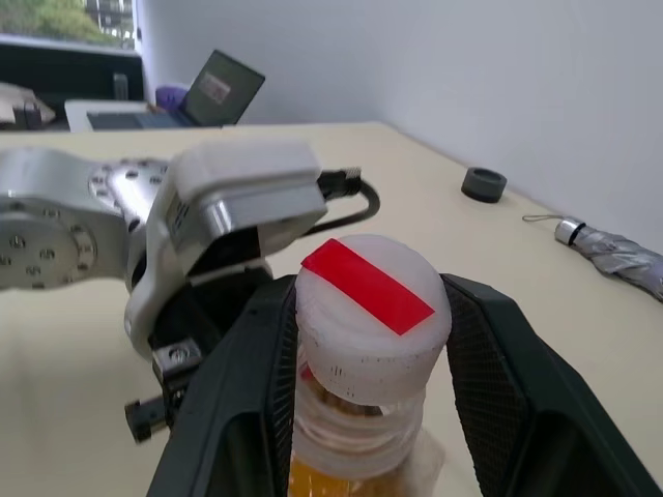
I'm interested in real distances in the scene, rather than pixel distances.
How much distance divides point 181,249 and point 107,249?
95 millimetres

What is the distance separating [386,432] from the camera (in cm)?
10.8

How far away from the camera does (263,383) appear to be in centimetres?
6.1

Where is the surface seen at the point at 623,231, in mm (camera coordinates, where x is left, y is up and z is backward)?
(-439, 27, -592)

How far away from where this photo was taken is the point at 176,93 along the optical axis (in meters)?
1.20

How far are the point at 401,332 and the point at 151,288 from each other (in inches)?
4.70

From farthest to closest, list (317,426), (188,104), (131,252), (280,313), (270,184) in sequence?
(188,104) > (131,252) > (270,184) > (317,426) > (280,313)

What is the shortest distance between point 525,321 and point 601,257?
54.9cm

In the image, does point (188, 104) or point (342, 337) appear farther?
point (188, 104)

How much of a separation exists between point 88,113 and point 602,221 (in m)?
1.18

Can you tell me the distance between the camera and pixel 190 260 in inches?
5.60

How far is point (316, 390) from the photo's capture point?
100 mm

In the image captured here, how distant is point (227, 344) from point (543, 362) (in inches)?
2.02

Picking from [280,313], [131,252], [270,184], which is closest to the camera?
[280,313]

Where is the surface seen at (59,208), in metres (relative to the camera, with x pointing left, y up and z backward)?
(0.126, 0.020, -0.194)

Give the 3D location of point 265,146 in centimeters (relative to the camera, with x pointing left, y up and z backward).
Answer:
(2.0, 3.5, -13.8)

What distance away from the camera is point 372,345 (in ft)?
0.27

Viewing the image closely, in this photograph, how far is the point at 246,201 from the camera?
0.421 ft

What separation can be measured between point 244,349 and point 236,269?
0.11m

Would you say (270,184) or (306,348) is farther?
(270,184)

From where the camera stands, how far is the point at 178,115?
1.15 metres

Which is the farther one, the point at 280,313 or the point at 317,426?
the point at 317,426

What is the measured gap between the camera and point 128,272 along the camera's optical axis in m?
0.21
